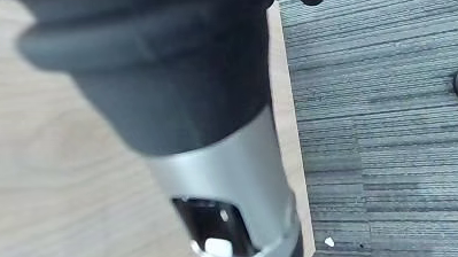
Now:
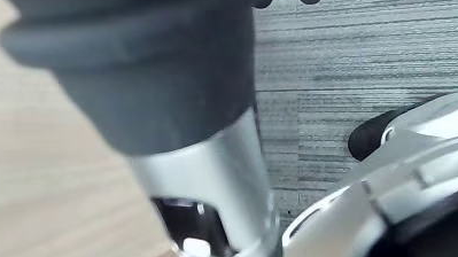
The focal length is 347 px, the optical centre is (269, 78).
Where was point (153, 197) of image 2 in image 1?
on the gripper
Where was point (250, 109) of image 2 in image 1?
on the gripper
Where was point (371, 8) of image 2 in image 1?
[424, 18]
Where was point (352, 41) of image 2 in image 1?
[408, 57]
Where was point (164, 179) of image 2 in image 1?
on the gripper
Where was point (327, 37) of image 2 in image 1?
[378, 55]
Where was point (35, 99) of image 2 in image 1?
[111, 233]
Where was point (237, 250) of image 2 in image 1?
on the gripper
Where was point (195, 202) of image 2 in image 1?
on the gripper
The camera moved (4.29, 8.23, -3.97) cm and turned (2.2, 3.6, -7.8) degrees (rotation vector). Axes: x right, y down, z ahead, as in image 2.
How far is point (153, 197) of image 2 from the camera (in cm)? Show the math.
Match in image 1: it moves with the camera, so can't triangulate
Depth ≈ 6.5 cm
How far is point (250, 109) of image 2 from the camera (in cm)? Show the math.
Match in image 1: it moves with the camera, so can't triangulate
Depth ≈ 6.6 cm
